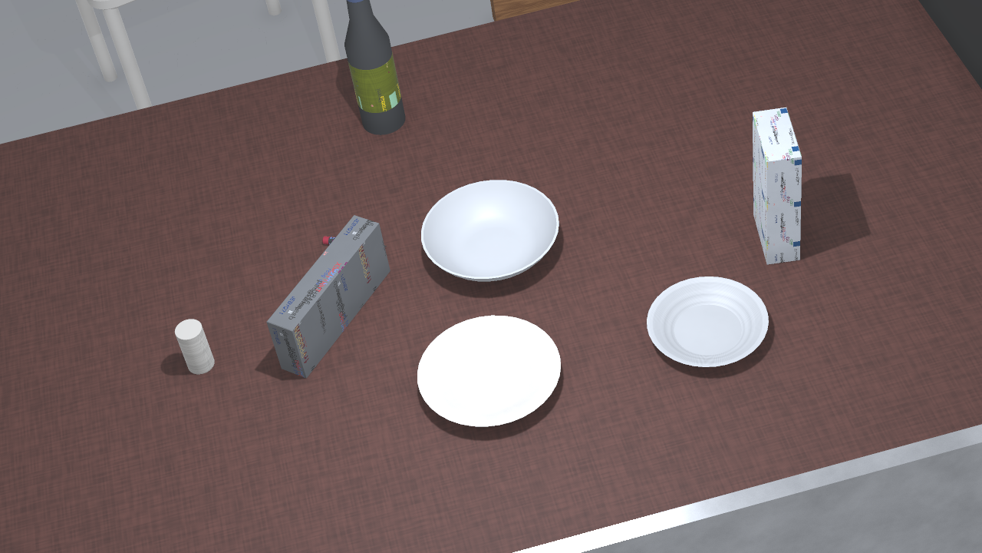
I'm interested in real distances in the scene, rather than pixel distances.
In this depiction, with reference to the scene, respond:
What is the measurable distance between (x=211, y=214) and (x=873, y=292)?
86.1 centimetres

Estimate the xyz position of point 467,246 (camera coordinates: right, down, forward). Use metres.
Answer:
(-0.030, -0.038, 2.141)

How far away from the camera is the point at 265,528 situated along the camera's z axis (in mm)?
1883

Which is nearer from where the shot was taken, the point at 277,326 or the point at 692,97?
the point at 277,326

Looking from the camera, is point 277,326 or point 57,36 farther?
point 57,36

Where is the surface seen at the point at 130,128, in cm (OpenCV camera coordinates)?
(-50.8, -20.8, 238.6)

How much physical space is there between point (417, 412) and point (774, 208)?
1.581 feet

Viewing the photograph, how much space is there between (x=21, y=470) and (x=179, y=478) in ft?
0.642

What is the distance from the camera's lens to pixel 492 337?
2.023 metres

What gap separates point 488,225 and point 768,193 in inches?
14.83

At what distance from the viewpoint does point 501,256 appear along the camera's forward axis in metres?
2.122

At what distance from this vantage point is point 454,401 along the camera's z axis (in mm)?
1968

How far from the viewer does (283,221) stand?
221.9 cm

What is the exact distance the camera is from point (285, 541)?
186.7 centimetres

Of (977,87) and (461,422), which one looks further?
(977,87)

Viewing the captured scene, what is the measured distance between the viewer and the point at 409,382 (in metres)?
2.003

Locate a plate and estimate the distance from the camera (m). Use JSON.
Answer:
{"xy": [707, 321], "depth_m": 2.008}

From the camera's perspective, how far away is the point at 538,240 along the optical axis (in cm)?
212.2
